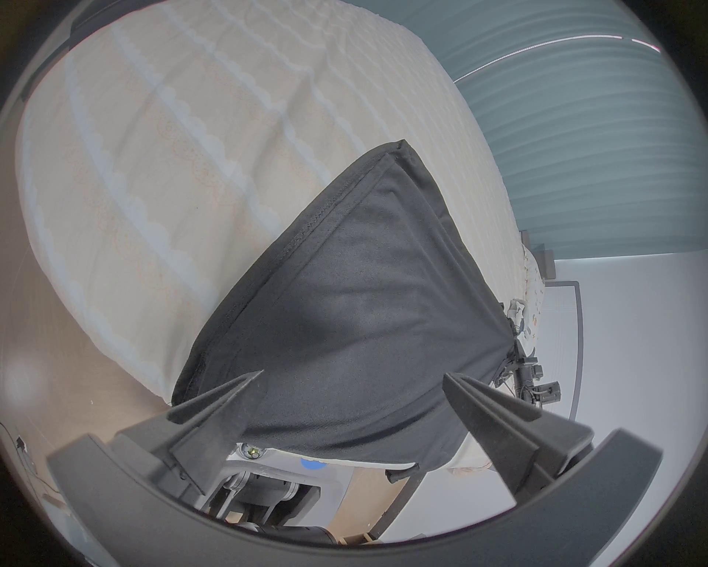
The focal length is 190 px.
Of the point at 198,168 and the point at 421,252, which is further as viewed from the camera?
the point at 421,252

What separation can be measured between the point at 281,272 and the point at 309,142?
133 mm

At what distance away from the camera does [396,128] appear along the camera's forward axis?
0.813 ft

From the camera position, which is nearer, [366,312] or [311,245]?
[311,245]

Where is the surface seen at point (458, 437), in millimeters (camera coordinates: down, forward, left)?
(397, 370, -272)

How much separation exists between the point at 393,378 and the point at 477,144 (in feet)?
3.05

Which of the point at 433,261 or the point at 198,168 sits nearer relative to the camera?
the point at 198,168

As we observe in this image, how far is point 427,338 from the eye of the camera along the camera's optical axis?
0.866ft

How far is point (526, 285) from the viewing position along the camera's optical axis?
980 millimetres

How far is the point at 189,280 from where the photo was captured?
0.10 meters

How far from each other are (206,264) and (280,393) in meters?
0.11

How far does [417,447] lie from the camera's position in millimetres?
261

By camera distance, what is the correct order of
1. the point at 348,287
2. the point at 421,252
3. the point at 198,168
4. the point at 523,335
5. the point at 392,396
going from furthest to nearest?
the point at 523,335 → the point at 421,252 → the point at 392,396 → the point at 348,287 → the point at 198,168

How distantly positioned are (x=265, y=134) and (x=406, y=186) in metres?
0.18

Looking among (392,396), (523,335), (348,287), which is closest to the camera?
(348,287)

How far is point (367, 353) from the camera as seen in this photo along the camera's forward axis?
19.2 cm

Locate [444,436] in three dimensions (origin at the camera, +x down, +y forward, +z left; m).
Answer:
(0.326, 0.317, -0.194)

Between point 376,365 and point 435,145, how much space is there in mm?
421

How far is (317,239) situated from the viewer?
164 millimetres

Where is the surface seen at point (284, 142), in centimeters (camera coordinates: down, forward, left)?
(-12.9, 14.6, 6.3)

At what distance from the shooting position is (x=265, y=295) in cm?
13.7

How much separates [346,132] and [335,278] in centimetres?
17.3

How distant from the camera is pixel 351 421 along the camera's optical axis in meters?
0.17
